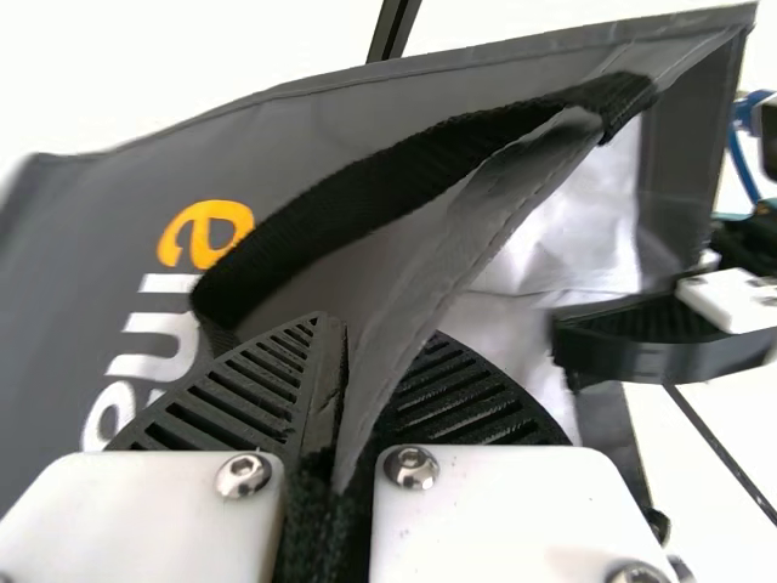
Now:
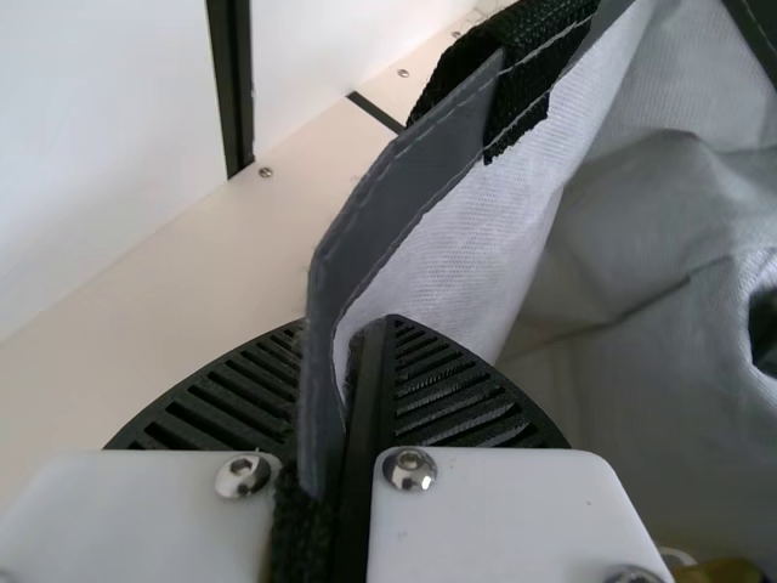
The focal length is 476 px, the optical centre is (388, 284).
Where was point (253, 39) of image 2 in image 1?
[410, 41]
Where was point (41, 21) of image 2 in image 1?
out of view
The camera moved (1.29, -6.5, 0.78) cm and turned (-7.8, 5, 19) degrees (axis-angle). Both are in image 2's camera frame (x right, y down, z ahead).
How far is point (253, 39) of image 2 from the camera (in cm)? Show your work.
Match in image 1: (410, 41)
Lens distortion: small
Corrected for the turn = (410, 41) rotated by (7.8, -5, -19) degrees = (270, -35)
Shift in y = -35 - 39 = -74 px
Pixels from centre = -35 - 284 = -319 px
Depth = (focal length * move down - pixels from centre * move ahead) / shift = (476 * (-6.5) - (-319) * 0.78) / (-74) = (-3094 - (-248.82)) / (-74) = -2845.18 / (-74) = 38.4 cm
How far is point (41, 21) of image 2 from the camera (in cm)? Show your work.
Match in image 1: out of view, so can't triangulate
Depth by eye ≈ 25.2 cm
